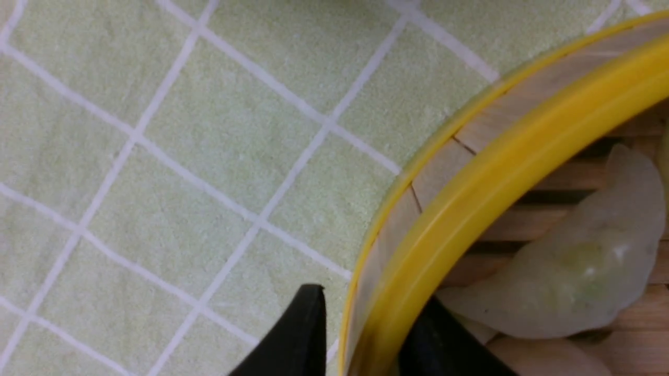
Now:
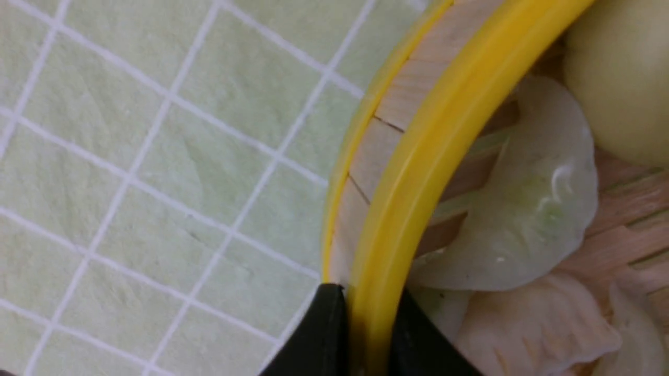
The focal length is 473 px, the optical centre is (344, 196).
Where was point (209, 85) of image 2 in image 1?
[302, 214]
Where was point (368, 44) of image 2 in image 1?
hidden
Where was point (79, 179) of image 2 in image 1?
[143, 303]
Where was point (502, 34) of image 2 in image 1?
moved
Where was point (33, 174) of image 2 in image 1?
[92, 293]
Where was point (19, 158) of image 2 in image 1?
[79, 274]
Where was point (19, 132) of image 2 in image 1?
[81, 247]
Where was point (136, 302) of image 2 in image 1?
out of view
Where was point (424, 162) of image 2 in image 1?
moved
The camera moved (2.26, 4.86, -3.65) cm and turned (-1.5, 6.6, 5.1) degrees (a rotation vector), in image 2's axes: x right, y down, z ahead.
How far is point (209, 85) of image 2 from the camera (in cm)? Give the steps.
Same point in image 1: (302, 214)
Lens distortion: small
Corrected for the turn = (302, 214) rotated by (1.5, -6.6, -5.1) degrees = (248, 208)
Parallax in y = 208 - 85 = 123 px
Pixels from centre = 208 - 196 = 12 px
Depth = (focal length × move down - pixels from centre × move ahead) / parallax = (473 × 4.86 - 12 × (-3.65)) / 123 = (2298.78 - (-43.8)) / 123 = 2342.58 / 123 = 19.0 cm
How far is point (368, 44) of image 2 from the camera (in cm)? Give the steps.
Same point in image 1: hidden, so can't triangulate
Depth by eye ≈ 19.1 cm
